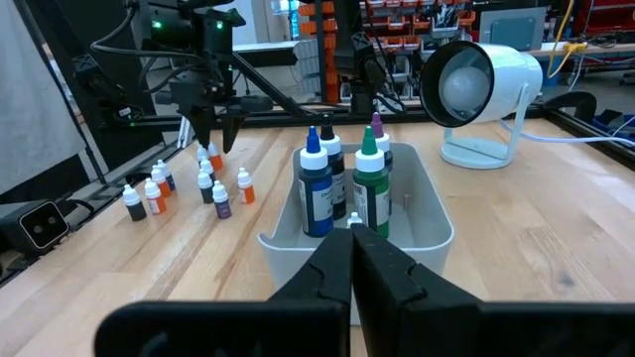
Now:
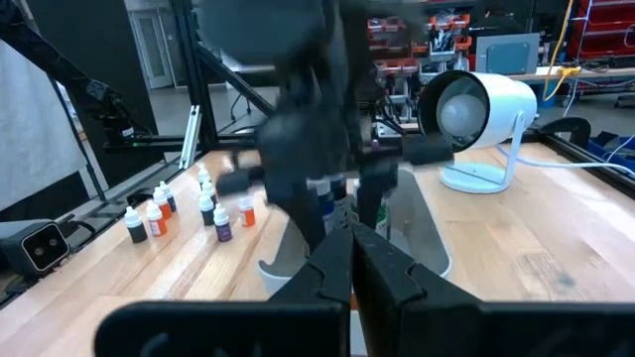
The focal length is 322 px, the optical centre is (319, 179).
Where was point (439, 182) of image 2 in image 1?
[440, 158]
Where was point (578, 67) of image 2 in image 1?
[585, 43]
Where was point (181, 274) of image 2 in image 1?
[181, 250]
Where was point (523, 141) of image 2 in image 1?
[527, 116]
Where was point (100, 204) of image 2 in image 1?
[101, 187]
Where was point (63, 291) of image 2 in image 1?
[64, 268]
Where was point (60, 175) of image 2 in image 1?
[59, 157]
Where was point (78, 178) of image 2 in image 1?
[78, 161]
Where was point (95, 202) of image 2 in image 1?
[96, 185]
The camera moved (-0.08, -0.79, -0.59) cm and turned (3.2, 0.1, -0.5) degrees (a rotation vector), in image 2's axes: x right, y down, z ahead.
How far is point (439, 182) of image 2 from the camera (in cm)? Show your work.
In image 1: (440, 158)
Lens distortion: small
Corrected for the turn = (440, 158) rotated by (-3.2, -0.1, 0.5) degrees = (439, 177)
Parallax in y = 177 - 182 = -5 px, too small to triangulate
Depth by eye ≈ 52.1 cm
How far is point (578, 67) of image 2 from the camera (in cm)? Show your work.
In image 1: (585, 43)
Lens distortion: small
Corrected for the turn = (585, 43) rotated by (-3.2, -0.1, 0.5) degrees = (579, 66)
Parallax in x = 579 - 578 = 1 px, too small to triangulate
Depth by eye ≈ 191.4 cm
